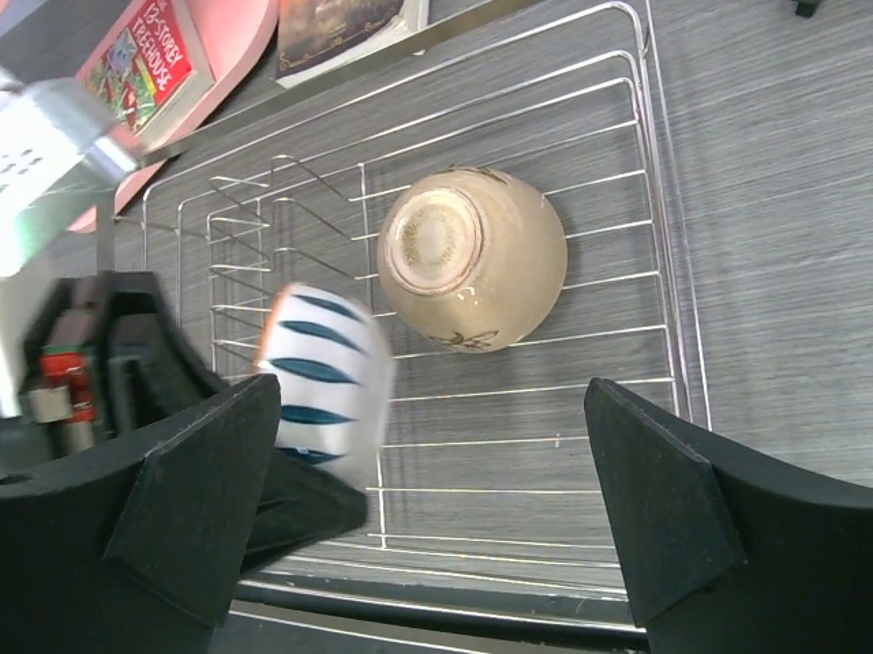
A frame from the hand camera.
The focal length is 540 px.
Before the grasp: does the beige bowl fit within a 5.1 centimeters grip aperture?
No

